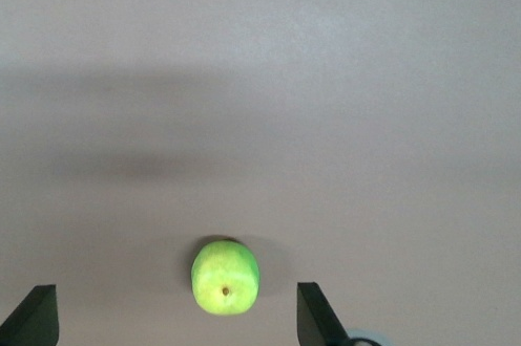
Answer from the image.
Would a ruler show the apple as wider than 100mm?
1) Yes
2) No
2
